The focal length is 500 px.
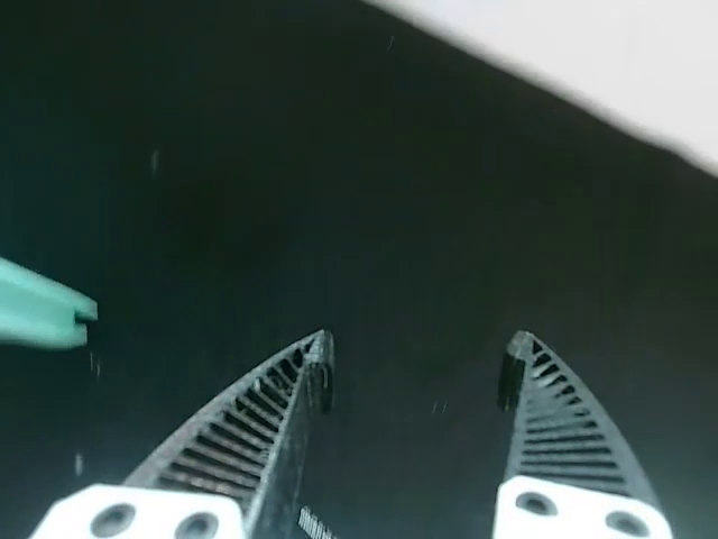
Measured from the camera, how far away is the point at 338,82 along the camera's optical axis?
0.375m

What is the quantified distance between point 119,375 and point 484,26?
1.110 feet

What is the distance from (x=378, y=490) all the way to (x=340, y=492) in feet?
0.066

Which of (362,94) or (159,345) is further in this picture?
(362,94)

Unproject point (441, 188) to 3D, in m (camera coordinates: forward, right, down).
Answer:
(0.353, 0.049, -0.057)

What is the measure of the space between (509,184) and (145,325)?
0.256 metres

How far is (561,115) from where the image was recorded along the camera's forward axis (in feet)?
1.292

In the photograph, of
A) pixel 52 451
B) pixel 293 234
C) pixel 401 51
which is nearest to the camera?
pixel 52 451

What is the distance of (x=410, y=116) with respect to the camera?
37.5cm

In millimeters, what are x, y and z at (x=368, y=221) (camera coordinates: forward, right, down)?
(333, -2, -32)

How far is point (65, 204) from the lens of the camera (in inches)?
11.79

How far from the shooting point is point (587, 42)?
0.365 metres

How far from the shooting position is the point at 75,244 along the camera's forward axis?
0.291m

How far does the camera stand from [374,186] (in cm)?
34.5

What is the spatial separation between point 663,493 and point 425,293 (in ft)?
0.585

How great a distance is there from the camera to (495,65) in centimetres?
39.0

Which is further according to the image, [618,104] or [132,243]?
[618,104]

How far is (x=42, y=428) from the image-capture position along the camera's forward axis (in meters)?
0.252

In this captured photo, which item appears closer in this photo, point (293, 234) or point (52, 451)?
point (52, 451)

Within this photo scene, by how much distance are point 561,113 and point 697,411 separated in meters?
0.230

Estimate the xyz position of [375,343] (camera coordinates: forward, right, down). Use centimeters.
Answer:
(29.8, 0.2, 4.3)

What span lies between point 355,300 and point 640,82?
0.882 ft

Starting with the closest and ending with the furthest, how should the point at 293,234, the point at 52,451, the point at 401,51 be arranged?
the point at 52,451, the point at 293,234, the point at 401,51
